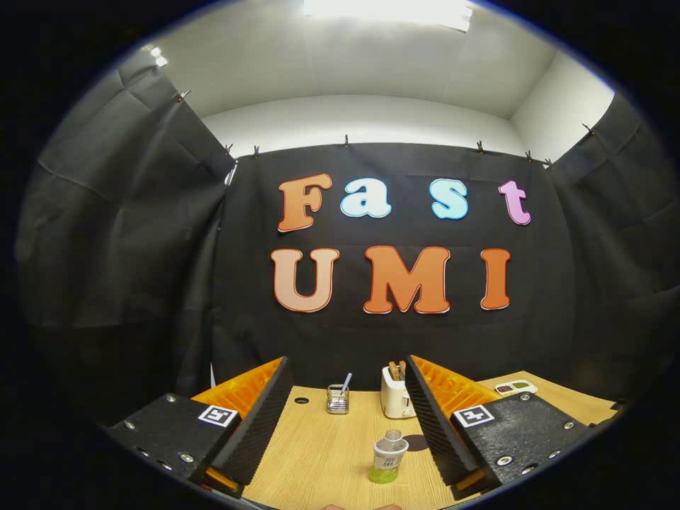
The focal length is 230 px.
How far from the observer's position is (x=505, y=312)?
81.2 centimetres

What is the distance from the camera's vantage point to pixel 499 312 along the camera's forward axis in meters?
0.816

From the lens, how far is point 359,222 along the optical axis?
1013 mm

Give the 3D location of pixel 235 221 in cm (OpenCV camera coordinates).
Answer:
(-53.9, -20.2, 110.3)

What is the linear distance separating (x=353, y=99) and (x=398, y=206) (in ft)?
7.027

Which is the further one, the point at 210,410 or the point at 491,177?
the point at 491,177

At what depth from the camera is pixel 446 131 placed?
185.2 cm

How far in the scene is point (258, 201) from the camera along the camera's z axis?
1.132 m

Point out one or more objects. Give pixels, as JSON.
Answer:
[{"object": "wooden table", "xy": [317, 453]}]

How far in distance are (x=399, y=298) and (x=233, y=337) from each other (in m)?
0.760

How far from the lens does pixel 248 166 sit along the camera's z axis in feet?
4.094

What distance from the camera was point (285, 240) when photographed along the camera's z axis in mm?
1035

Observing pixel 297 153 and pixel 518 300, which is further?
pixel 297 153

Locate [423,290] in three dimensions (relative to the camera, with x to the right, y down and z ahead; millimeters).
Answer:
(334, 162, 874)

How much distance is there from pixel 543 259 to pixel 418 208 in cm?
75.2

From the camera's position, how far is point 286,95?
7.104 ft

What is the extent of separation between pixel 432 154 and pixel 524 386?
1.406 metres

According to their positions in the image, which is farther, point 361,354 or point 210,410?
point 361,354
